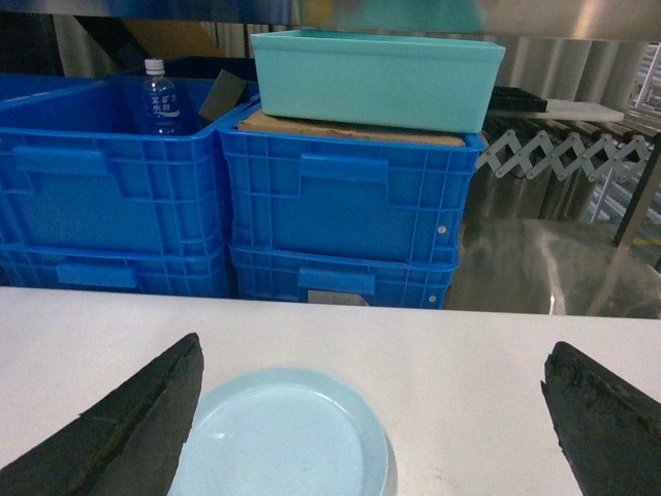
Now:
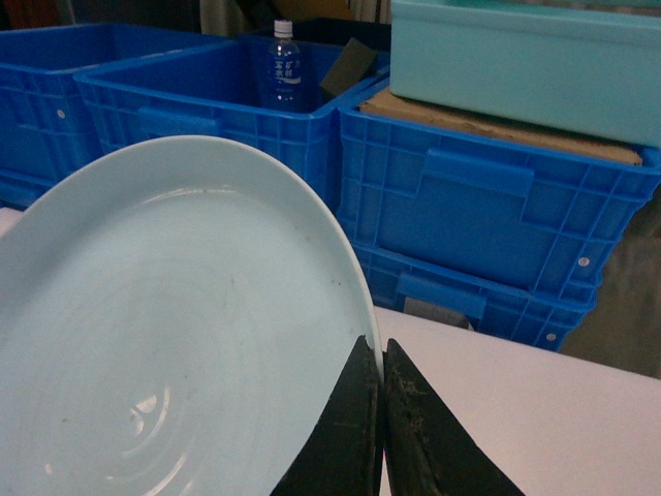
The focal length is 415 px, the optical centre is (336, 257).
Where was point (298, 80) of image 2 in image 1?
[177, 113]
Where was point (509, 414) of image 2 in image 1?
[406, 363]
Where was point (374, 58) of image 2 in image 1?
[245, 86]
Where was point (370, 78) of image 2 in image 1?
[244, 103]
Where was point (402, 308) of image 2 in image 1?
[306, 300]
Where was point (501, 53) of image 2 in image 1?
[347, 71]
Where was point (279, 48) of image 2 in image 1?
[153, 84]
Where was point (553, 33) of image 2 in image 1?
[382, 53]
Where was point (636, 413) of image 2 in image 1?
[500, 341]
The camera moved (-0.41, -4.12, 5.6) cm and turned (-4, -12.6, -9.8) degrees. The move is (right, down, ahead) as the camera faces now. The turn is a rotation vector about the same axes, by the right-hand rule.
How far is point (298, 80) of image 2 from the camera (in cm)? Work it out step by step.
Same point in image 1: (177, 113)
Lens distortion: small
Without the rotation = (177, 113) rotated by (4, 12.6, 9.8) degrees = (300, 71)
Parallax in y = 71 - 80 = -9 px, too small to triangulate
Depth: about 72.6 cm
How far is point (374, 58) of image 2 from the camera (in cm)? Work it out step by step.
Same point in image 1: (245, 86)
Lens distortion: small
Without the rotation = (245, 86) rotated by (4, 12.6, 9.8) degrees = (369, 49)
Parallax in y = 49 - 58 = -9 px, too small to triangulate
Depth: about 57.6 cm
